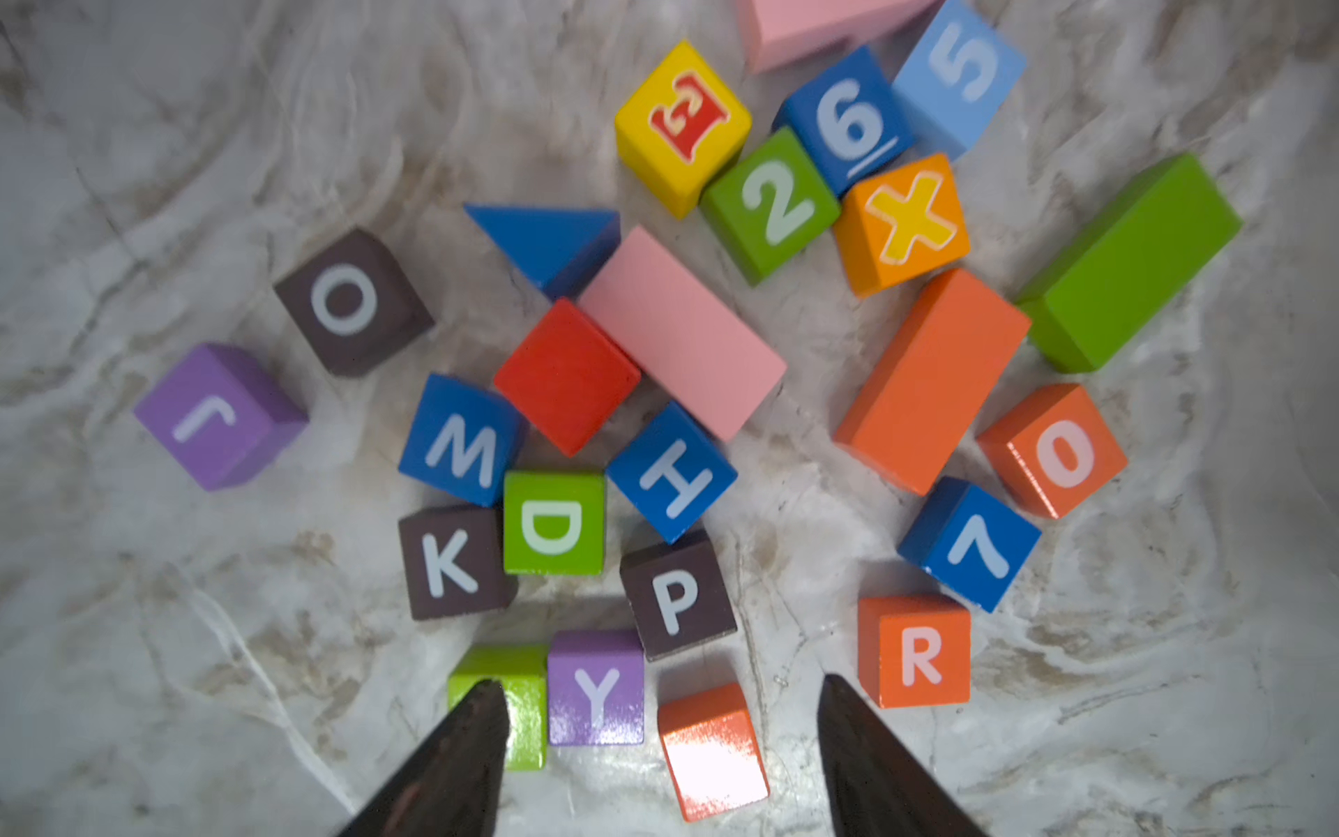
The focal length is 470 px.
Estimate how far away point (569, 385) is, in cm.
12.3
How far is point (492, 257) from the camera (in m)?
0.148
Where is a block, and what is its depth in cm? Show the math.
Pixel: (713, 753)
Opposite edges: (669, 765), (757, 739)
Size in pixels = sqrt((757 - 669)^2 + (765 - 739)^2) = 92 px
True size ≈ 2.9 cm
Distance from the camera = focal length * true size / size in pixels = 470 * 2.9 / 92 = 14.8 cm
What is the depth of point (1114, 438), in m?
0.159
